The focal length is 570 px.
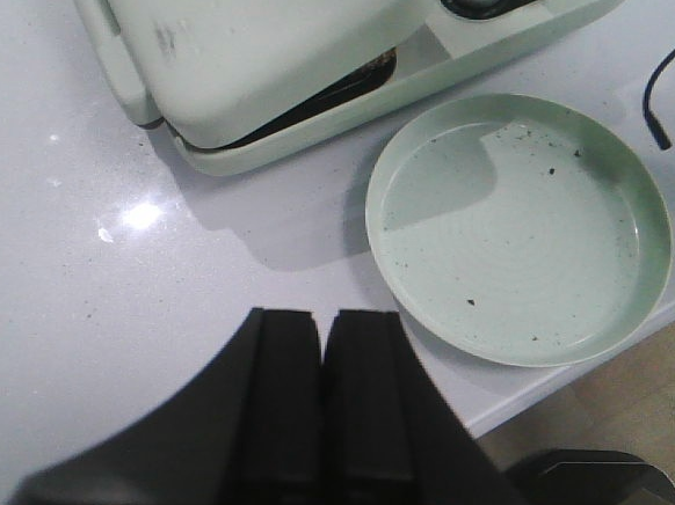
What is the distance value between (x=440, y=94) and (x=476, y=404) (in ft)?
0.708

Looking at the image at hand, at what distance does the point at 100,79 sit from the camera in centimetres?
41.7

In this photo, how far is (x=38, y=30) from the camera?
1.428 ft

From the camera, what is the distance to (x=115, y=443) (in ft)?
0.236

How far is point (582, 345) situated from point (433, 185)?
13.2 centimetres

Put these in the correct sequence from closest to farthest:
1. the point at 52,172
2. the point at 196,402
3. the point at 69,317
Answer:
the point at 196,402 → the point at 69,317 → the point at 52,172

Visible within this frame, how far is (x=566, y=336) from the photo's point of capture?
1.124 ft

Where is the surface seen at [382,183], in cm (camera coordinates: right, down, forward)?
(3.0, -4.6, 37.4)

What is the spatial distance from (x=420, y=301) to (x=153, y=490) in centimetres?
29.4

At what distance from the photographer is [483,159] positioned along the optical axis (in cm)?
38.7

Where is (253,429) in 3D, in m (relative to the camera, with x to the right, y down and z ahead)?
(-0.012, 0.025, 0.081)

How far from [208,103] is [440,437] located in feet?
0.810

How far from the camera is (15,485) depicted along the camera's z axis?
1.035 ft

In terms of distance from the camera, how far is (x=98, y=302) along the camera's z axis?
0.353 meters

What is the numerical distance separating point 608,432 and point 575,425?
0.058 metres

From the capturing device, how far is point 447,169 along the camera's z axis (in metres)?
0.384

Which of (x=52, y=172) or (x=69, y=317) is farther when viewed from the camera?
(x=52, y=172)

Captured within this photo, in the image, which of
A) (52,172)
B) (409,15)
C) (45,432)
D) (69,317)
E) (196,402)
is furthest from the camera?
(52,172)

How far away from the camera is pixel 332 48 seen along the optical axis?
0.289 meters

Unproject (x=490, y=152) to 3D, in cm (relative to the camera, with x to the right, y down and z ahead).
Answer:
(10.4, -6.9, 38.8)

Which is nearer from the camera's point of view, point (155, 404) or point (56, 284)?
point (155, 404)

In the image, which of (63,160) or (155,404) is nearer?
(155,404)

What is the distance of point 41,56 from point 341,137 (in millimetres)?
240
